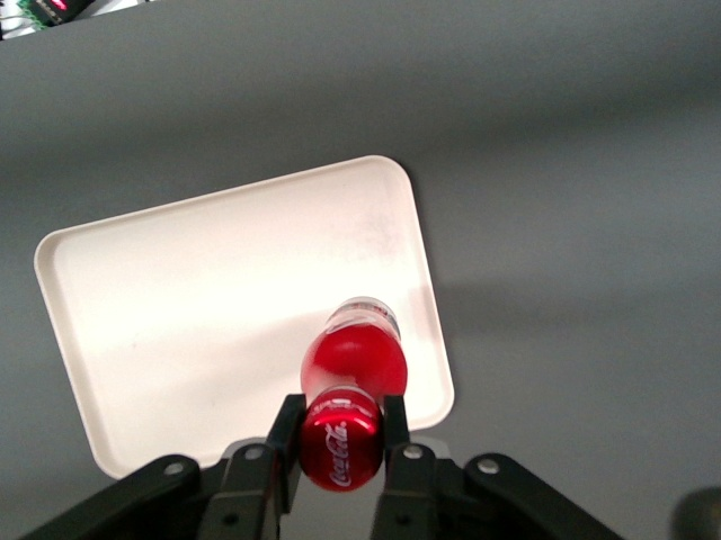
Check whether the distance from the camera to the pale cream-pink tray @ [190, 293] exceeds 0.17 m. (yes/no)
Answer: Yes.
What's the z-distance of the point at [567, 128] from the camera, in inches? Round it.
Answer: 15 in.
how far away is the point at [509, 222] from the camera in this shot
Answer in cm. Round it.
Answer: 40 cm.
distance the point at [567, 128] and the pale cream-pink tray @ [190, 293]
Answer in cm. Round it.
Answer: 38 cm.
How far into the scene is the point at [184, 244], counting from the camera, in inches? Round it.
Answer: 16 in.
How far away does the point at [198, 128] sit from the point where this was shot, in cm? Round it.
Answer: 40 cm.
